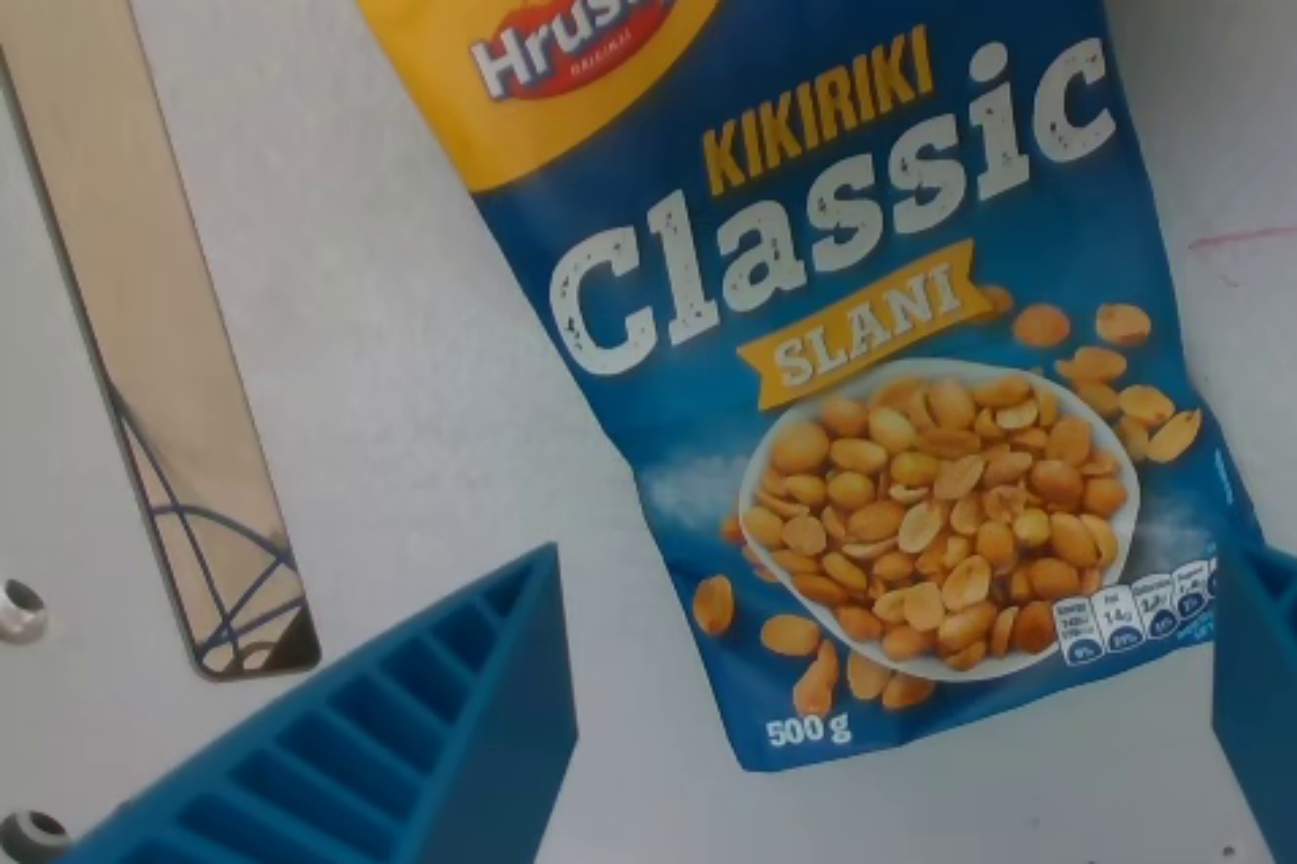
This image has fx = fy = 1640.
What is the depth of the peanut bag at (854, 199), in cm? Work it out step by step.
True size ~ 13.1 cm
Edges: (529, 300), (1127, 116)
Size in pixels = sqrt((1127 - 529)**2 + (300 - 116)**2) = 626 px
Depth = focal length * true size / size in pixels = 1640 * 13.1 / 626 = 34.3 cm
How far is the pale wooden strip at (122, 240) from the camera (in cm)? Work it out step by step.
True size ~ 3.1 cm
Edges: (63, 258), (192, 220)
Size in pixels = sqrt((192 - 63)**2 + (258 - 220)**2) = 134 px
Depth = focal length * true size / size in pixels = 1640 * 3.1 / 134 = 37.9 cm
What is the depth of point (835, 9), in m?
0.315
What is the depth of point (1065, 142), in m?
0.325
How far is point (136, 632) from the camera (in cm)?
40.9
